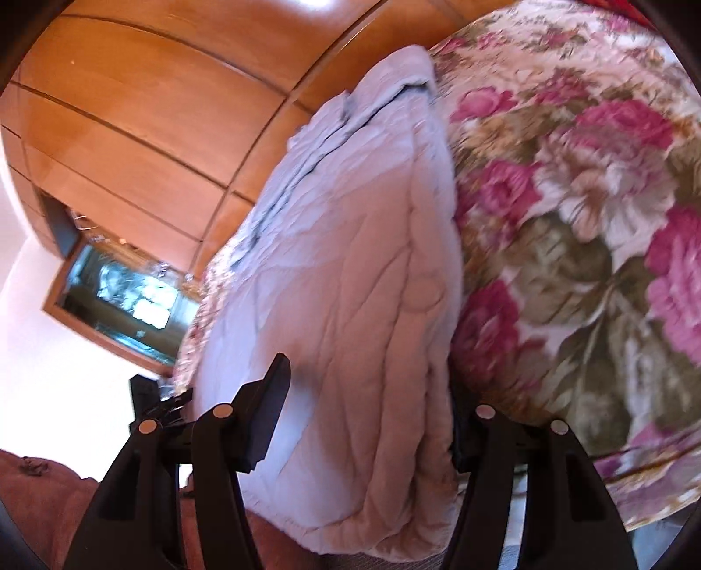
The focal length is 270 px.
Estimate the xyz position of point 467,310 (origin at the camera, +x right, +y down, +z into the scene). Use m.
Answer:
(0.054, 0.008, 0.116)

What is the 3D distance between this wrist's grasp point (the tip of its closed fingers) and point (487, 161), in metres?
0.145

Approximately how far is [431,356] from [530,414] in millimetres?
47

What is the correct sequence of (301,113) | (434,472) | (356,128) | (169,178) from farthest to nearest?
(169,178) → (301,113) → (356,128) → (434,472)

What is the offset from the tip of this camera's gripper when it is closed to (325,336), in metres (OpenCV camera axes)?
(-0.012, -0.017, -0.012)

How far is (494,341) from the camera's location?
0.100 metres

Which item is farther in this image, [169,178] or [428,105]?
[169,178]

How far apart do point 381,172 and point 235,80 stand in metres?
0.585

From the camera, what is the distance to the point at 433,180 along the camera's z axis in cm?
12.1

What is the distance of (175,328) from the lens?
3.495m

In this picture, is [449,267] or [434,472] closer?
[434,472]

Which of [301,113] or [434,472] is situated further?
[301,113]

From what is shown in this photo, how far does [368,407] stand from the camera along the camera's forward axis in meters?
0.086

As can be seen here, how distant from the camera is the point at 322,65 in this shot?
16.45 inches

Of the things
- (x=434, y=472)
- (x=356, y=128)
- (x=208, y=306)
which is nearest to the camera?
(x=434, y=472)

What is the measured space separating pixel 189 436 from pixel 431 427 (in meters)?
0.076

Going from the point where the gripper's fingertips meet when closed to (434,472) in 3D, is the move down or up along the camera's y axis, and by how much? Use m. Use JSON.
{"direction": "down", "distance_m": 0.019}

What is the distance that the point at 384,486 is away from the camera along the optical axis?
7.0cm

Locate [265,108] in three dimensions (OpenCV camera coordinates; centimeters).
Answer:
(-20.4, -44.8, 51.8)

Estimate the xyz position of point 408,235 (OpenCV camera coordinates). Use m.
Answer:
(0.025, -0.025, 0.110)

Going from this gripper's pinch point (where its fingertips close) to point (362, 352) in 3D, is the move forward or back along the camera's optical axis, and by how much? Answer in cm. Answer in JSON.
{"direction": "back", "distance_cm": 3.4}

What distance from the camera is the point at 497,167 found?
12.9cm

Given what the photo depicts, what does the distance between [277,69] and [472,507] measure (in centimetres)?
68.7

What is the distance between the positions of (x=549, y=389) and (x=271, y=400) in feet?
0.336

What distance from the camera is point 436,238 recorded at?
4.05 inches

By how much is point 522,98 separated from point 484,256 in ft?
0.466

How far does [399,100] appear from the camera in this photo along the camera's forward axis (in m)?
0.228
